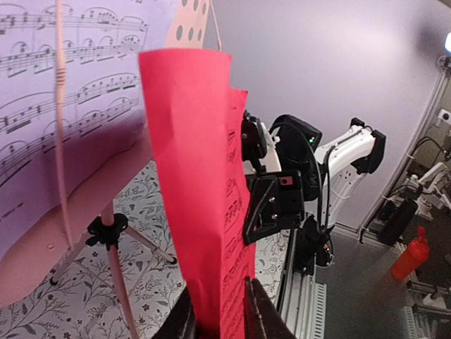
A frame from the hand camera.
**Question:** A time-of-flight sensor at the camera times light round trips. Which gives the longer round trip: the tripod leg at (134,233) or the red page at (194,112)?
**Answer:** The tripod leg.

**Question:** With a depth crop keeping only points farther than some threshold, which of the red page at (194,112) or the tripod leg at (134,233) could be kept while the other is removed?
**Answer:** The tripod leg.

